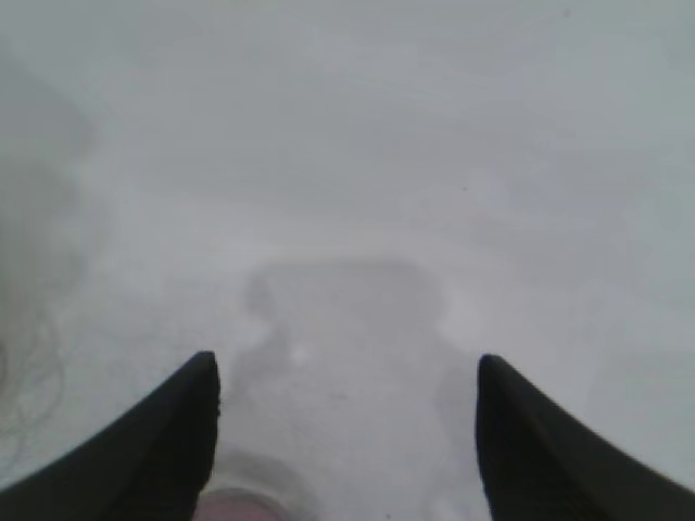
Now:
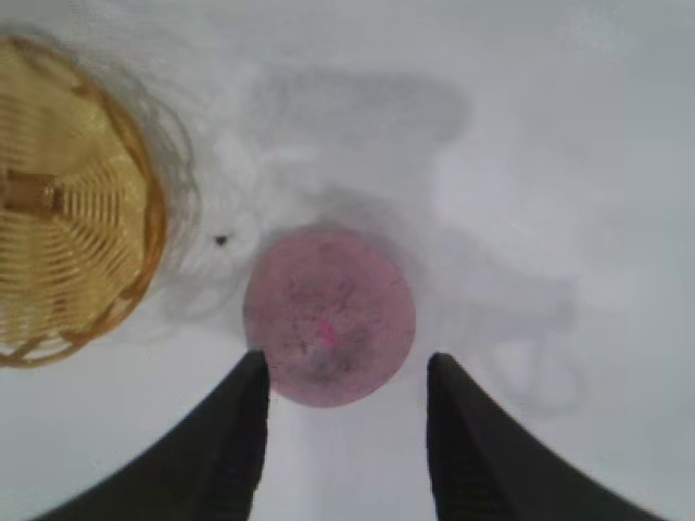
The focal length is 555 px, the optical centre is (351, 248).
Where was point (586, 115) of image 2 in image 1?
[455, 368]
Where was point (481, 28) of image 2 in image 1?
[357, 302]
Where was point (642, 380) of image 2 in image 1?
out of view
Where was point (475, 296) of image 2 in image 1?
out of view
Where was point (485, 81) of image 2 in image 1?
[365, 345]
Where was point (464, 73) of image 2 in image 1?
[346, 339]
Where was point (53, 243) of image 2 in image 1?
out of view
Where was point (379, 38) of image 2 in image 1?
[272, 315]
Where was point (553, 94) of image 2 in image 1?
[423, 352]
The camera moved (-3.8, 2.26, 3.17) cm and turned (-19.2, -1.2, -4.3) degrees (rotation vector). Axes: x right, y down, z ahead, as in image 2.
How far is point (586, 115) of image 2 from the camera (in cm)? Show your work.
In image 1: (455, 368)
Lens distortion: small
Corrected for the turn = (455, 368) rotated by (19.2, 1.2, 4.3) degrees = (463, 188)
Shift in x = 463 - 586 = -123 px
Pixels from centre = 463 - 351 = 112 px
Depth = (focal length * move right - pixels from centre * move ahead) / shift = (555 * (-3.8) - 112 * 3.17) / (-123) = (-2109 - 355.04) / (-123) = -2464.04 / (-123) = 20.0 cm
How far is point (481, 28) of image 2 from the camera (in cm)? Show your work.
In image 1: (357, 302)
Lens distortion: small
Corrected for the turn = (357, 302) rotated by (19.2, 1.2, 4.3) degrees = (372, 114)
Shift in x = 372 - 481 = -109 px
Pixels from centre = 372 - 351 = 21 px
Depth = (focal length * move right - pixels from centre * move ahead) / shift = (555 * (-3.8) - 21 * 3.17) / (-109) = (-2109 - 66.57) / (-109) = -2175.57 / (-109) = 20.0 cm
